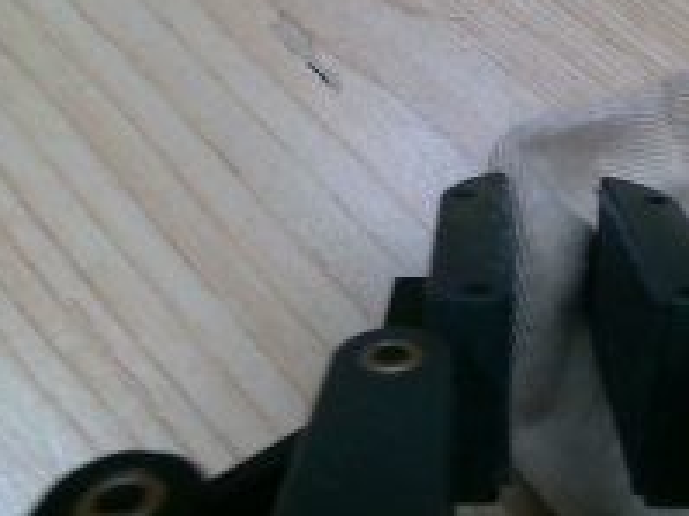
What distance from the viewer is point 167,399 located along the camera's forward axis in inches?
4.29

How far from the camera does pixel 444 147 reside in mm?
120

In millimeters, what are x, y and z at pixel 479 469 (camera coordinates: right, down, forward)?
(13, 21, 74)

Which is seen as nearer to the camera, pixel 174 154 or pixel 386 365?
pixel 386 365

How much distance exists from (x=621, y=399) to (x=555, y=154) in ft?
0.127

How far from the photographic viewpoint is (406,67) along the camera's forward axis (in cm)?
12.7

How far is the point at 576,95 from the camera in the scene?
12.2 centimetres

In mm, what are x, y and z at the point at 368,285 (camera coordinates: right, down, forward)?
(4, 4, 112)

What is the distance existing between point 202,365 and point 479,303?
0.170 feet

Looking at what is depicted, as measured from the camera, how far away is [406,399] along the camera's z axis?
63mm

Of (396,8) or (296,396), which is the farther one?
(396,8)

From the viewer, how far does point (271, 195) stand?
120 millimetres

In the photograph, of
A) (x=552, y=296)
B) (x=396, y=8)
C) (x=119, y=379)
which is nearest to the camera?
(x=552, y=296)

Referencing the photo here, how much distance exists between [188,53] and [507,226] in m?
0.072

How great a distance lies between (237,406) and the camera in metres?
0.108

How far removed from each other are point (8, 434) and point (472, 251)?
68mm

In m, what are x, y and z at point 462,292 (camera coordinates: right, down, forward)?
(0.011, 0.003, 0.072)

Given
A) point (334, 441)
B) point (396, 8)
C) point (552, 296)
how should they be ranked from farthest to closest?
1. point (396, 8)
2. point (552, 296)
3. point (334, 441)

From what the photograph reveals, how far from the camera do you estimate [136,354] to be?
11.2 cm

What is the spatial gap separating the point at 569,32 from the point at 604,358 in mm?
69

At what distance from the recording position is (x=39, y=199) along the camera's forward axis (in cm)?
12.3

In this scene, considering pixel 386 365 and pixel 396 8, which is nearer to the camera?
pixel 386 365

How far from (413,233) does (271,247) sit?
0.021m
